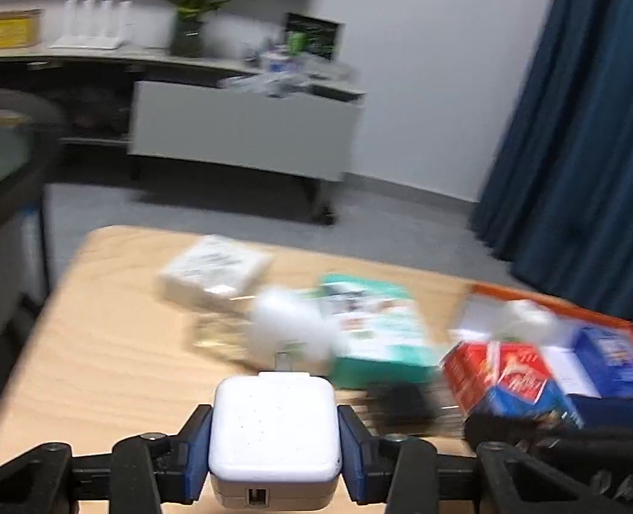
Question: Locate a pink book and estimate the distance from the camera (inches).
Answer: I don't see the pink book anywhere in the frame.

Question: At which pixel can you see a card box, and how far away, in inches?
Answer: 511,385, 7.1 in

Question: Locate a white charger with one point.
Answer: 275,433

